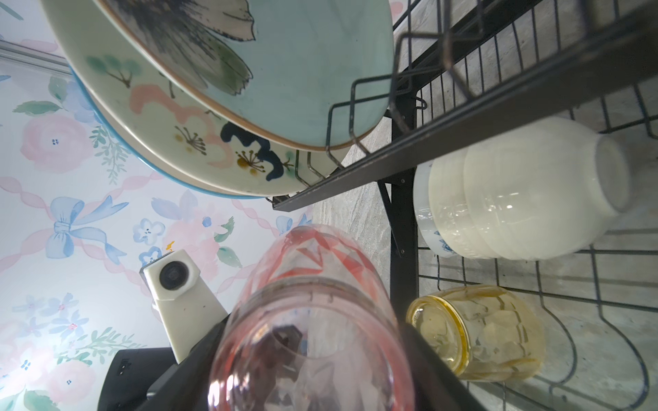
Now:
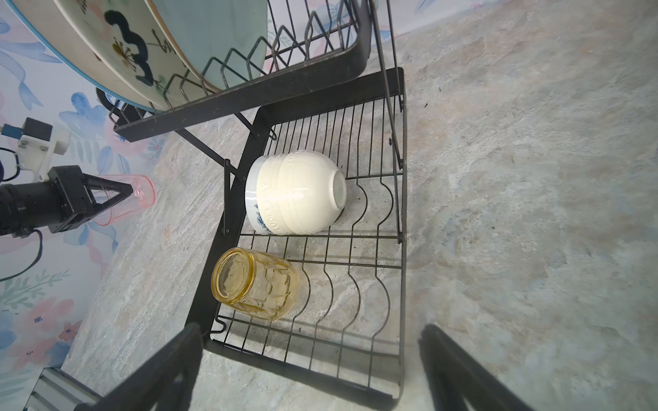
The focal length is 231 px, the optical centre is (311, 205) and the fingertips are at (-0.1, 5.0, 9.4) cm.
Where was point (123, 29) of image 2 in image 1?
[240, 135]
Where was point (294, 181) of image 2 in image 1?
[497, 183]
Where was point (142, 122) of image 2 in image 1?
[289, 203]
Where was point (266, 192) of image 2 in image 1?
[449, 217]
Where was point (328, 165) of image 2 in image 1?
[569, 138]
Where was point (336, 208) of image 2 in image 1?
[611, 213]
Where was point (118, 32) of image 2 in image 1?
[237, 142]
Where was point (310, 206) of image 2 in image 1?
[540, 219]
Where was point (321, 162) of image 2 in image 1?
[549, 140]
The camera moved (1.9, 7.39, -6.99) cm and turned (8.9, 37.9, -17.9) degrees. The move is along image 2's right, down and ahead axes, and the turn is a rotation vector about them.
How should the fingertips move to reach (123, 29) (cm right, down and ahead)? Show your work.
In image 1: (240, 135)
Lens distortion: small
Corrected for the turn = (240, 135) rotated by (-8.9, -37.9, 17.9) degrees = (43, 87)
Disparity in x = 43 - 123 = -80 px
Pixels from centre = 43 - 311 = -268 px
Depth = (focal length * move right - pixels from centre * move ahead) / disparity = (231 * 1.9 - (-268) * (-6.99)) / (-80) = (438.9 - 1873.32) / (-80) = -1434.42 / (-80) = 17.9 cm
Right of the camera ~ -14.5 cm
Down from the camera ~ -12.8 cm
From the fingertips = (right, down, depth) - fingertips = (-14.5, -12.8, 17.9) - (-0.1, 5.0, 9.4) = (-14.4, -17.8, 8.5) cm
Is that point where the fingertips would close? no
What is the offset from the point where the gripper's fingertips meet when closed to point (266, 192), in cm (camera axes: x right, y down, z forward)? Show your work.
In image 1: (449, 217)
Lens distortion: small
Corrected for the turn = (449, 217) rotated by (-8.9, -37.9, 17.9) degrees = (271, 265)
Disparity in y = 265 - 192 = 73 px
Pixels from centre = 265 - 205 = 60 px
Depth = (focal length * move down - pixels from centre * move ahead) / disparity = (231 * 7.39 - 60 * (-6.99)) / 73 = (1707.09 - (-419.4)) / 73 = 2126.49 / 73 = 29.1 cm
Right of the camera = (x - centre x) * depth / focal length = (266 - 311) * 29.1 / 231 = -5.7 cm
Down from the camera = (y - centre y) * depth / focal length = (192 - 205) * 29.1 / 231 = -1.6 cm
From the fingertips = (right, down, depth) - fingertips = (-5.7, -1.6, 29.1) - (-0.1, 5.0, 9.4) = (-5.6, -6.6, 19.7) cm
Is that point where the fingertips would close? no
